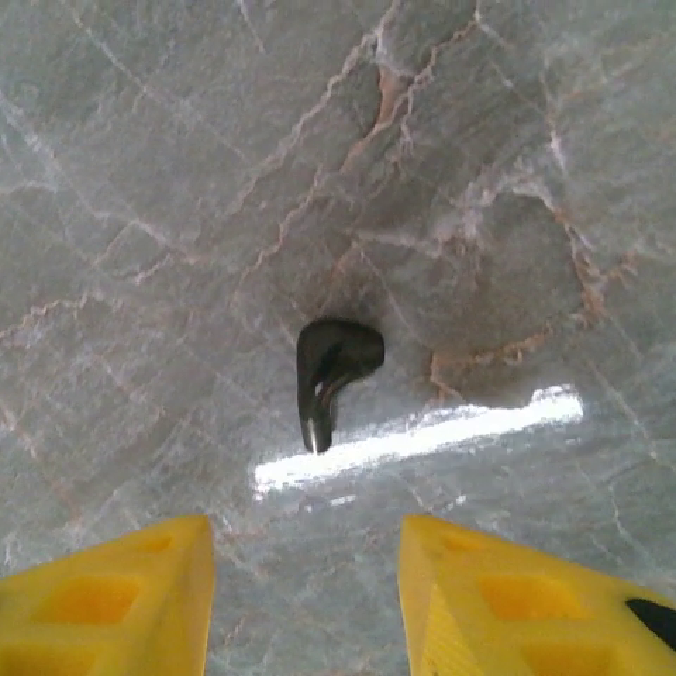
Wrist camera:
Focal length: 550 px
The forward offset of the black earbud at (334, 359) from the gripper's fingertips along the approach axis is 2.3 cm.
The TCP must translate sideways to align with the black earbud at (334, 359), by 0.5 cm right.
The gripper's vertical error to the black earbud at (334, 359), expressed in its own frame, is 2.3 cm up.
